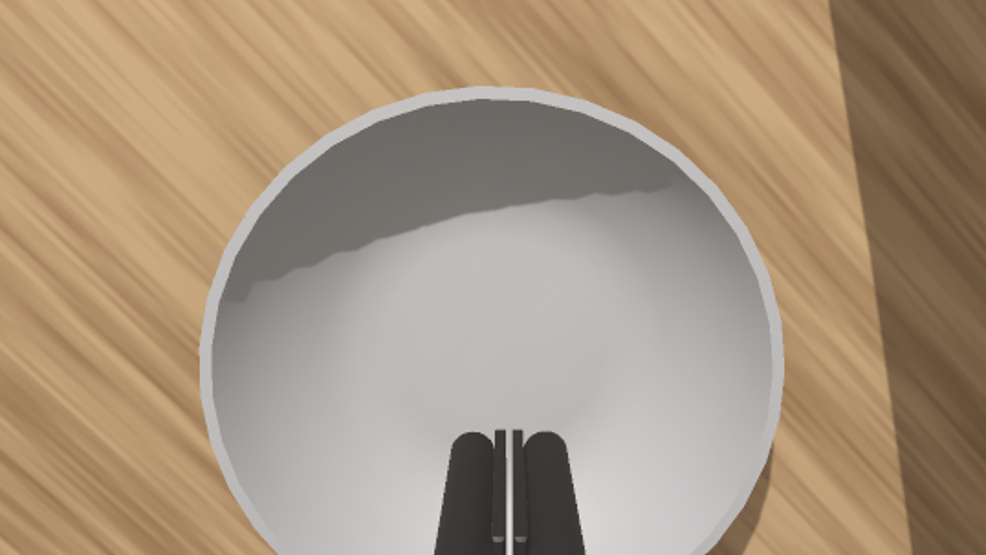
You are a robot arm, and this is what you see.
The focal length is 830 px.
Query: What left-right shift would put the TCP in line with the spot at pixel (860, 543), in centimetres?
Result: right 10.8 centimetres
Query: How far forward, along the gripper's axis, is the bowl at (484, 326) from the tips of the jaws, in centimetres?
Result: 11.0 centimetres
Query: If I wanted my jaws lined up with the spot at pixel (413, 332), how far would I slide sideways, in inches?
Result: left 1.1 inches
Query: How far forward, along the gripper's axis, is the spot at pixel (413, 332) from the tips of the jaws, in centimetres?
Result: 11.0 centimetres
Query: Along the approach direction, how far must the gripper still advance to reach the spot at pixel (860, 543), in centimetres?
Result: 11.7 centimetres
